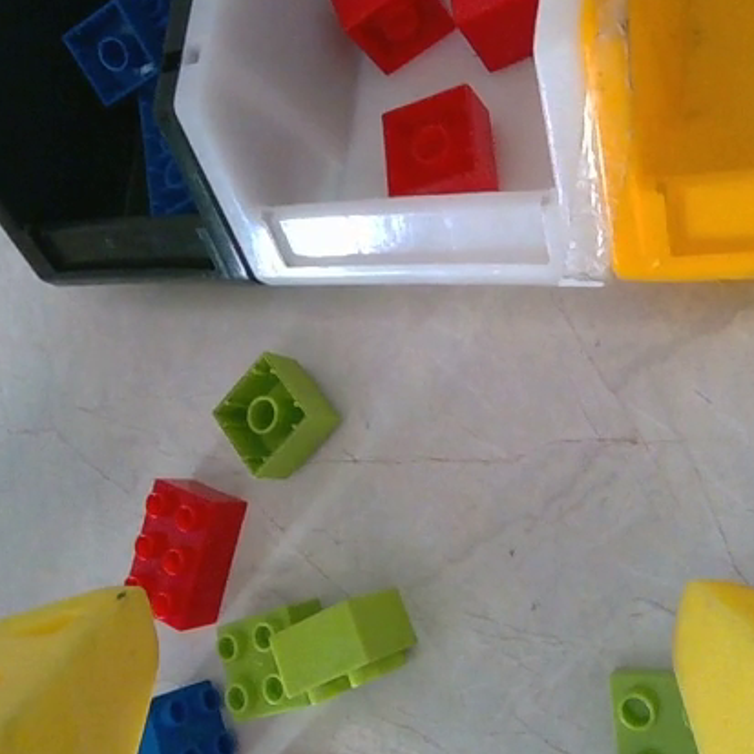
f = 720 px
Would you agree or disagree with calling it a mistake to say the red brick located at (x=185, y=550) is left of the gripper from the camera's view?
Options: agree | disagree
disagree

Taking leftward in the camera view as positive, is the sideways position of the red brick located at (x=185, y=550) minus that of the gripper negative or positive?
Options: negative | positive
positive

